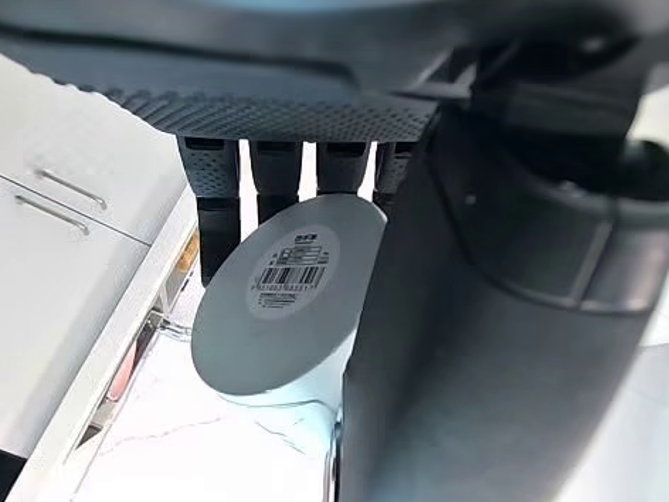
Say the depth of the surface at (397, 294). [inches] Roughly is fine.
2
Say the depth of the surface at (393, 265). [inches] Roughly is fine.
2
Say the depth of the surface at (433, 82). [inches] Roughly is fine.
2
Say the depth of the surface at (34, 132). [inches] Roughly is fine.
31
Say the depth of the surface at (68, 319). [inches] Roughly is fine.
29
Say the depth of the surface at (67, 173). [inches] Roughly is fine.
31
